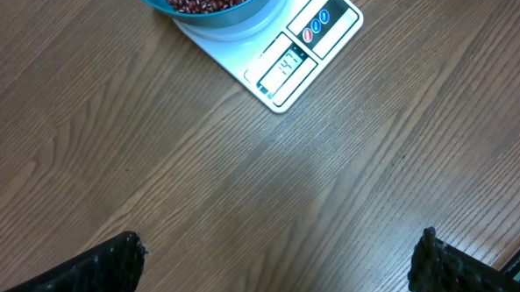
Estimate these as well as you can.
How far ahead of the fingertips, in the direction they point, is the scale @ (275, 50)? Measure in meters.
Roughly 0.266 m ahead of the tips.
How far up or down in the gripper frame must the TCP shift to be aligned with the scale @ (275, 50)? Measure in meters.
Shift 0.029 m up.
